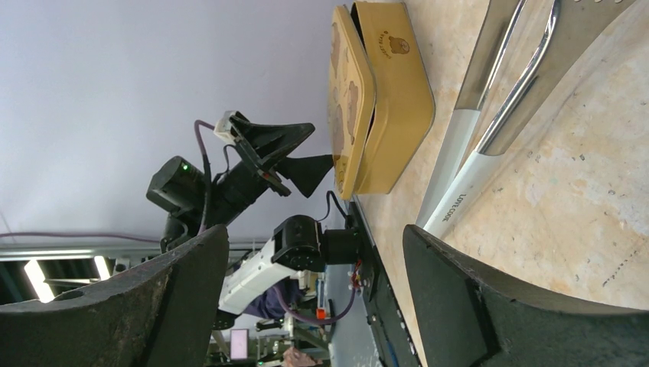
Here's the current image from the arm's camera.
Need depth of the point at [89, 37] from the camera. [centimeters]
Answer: 64.4
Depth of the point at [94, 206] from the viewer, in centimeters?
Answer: 84.8
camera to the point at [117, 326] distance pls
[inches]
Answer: 2.6
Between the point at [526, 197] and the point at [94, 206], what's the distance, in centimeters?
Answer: 96.9
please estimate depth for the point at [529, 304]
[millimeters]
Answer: 64
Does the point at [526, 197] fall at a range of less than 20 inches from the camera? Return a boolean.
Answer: True
